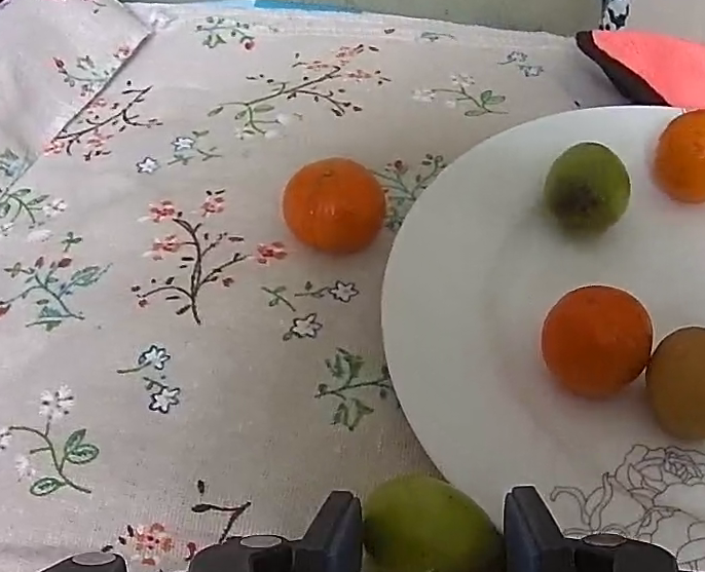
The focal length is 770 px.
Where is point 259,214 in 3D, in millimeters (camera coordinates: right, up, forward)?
(-32, 25, 265)

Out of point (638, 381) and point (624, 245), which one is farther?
point (624, 245)

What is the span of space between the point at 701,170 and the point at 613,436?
0.333 ft

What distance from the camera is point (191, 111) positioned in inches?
12.54

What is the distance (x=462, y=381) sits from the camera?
20.0 cm

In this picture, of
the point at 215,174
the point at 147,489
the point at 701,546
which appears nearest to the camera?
the point at 701,546

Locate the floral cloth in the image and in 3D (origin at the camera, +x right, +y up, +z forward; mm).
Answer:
(27,253), at (-116, 13, 257)

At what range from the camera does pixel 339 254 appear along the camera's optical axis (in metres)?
0.248

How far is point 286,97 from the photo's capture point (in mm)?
319

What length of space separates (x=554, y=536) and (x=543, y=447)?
0.078 m

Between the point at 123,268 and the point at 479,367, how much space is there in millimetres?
122

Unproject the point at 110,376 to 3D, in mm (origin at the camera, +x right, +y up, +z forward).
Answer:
(-71, -26, 215)

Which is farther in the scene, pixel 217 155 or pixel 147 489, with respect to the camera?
pixel 217 155

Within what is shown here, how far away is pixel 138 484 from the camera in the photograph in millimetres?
190

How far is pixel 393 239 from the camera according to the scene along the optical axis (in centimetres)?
25.7

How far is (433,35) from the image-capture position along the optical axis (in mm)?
355

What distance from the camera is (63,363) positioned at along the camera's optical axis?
0.722 feet

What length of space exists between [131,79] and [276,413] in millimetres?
206
